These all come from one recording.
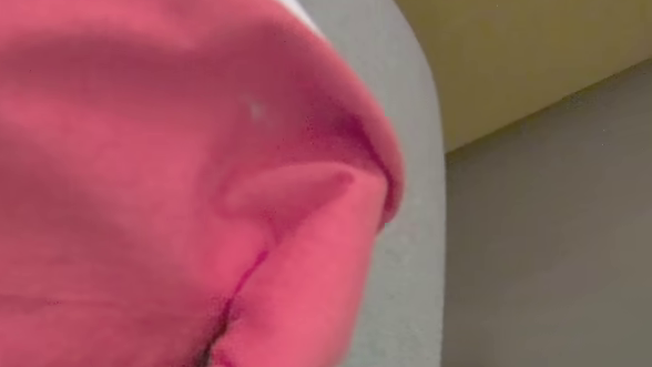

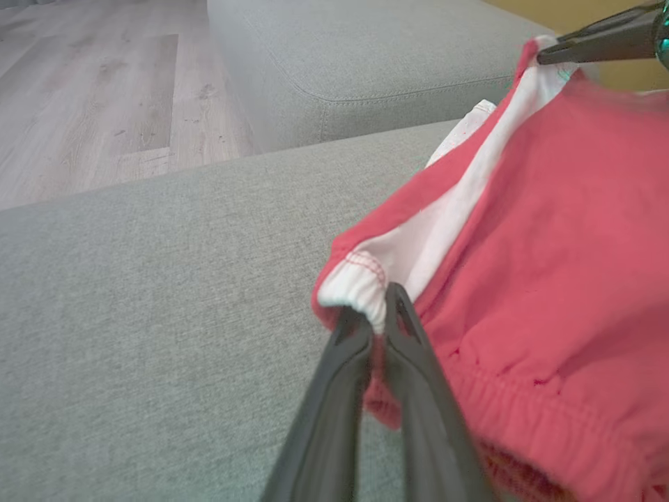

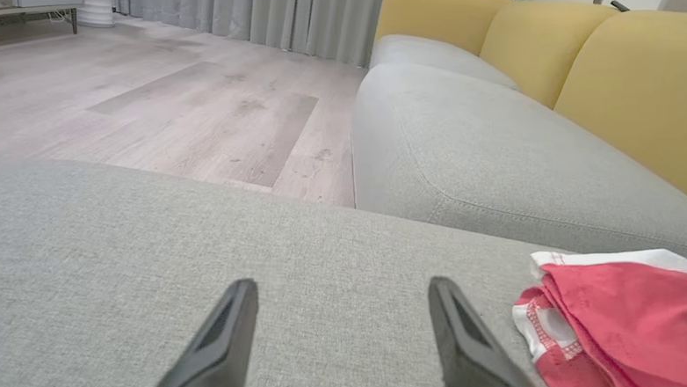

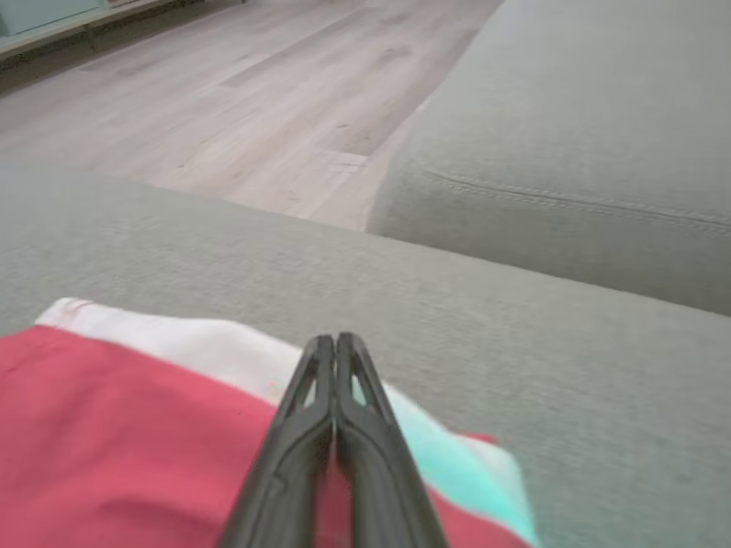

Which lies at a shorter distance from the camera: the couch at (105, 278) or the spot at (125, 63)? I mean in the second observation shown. couch at (105, 278)
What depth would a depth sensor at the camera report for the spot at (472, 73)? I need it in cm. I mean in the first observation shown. 52.0
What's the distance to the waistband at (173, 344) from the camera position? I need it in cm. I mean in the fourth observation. 12.3
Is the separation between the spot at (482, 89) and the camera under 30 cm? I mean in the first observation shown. No.
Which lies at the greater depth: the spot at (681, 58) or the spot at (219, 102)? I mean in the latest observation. spot at (219, 102)
